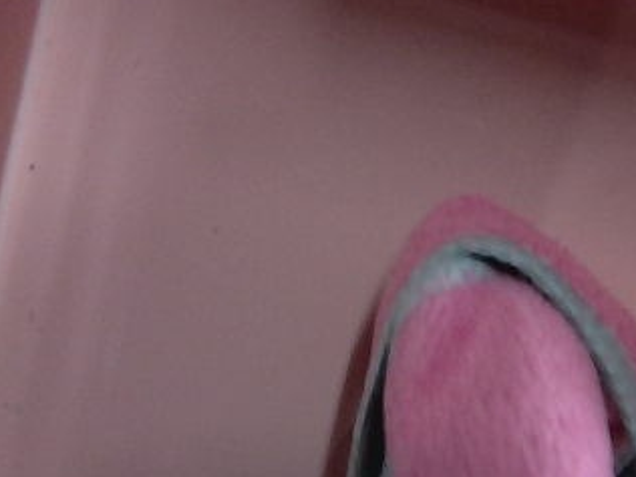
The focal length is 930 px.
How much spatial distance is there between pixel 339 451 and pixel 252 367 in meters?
0.03

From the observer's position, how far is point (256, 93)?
0.22 m

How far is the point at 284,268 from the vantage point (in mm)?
229

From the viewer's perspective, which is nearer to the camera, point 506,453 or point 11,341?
point 506,453

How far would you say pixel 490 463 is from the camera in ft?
0.50

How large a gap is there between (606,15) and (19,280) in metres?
0.15

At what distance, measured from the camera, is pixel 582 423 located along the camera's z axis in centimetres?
15.3

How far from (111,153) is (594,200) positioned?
0.12 m

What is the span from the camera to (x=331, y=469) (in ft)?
0.78

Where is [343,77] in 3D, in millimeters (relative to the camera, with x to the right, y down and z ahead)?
(6, -38, 220)

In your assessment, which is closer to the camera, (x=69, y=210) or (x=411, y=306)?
(x=411, y=306)

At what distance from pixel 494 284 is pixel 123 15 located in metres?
0.11

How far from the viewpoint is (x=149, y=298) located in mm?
233

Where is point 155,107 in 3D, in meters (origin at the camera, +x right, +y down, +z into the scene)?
(-0.038, -0.031, 0.226)

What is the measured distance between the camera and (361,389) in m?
0.23

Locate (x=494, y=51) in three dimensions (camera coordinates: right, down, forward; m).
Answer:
(0.041, -0.044, 0.215)

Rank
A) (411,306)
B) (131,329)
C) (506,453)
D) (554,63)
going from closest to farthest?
(506,453), (411,306), (554,63), (131,329)

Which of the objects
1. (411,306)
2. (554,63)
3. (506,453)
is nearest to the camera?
(506,453)

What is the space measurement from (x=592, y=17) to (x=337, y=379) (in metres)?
0.11

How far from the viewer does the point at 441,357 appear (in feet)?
0.55

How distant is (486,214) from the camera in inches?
8.54

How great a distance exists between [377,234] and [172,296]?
5.2 centimetres
